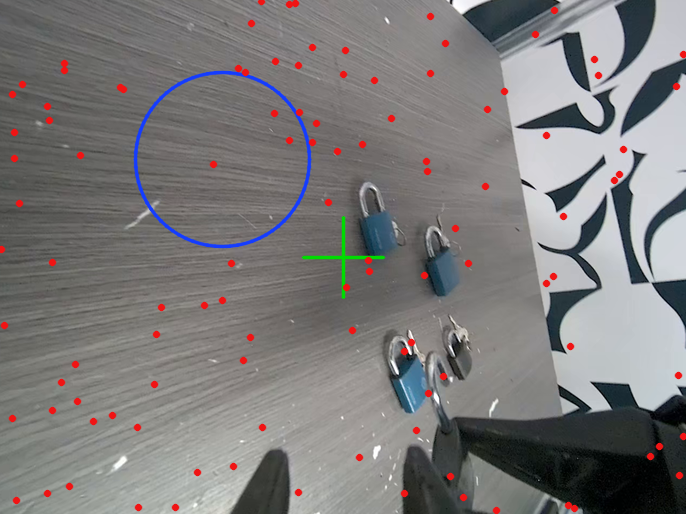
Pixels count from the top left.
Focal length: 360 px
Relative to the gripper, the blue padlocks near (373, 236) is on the right.
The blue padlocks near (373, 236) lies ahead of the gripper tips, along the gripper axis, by 23.6cm.
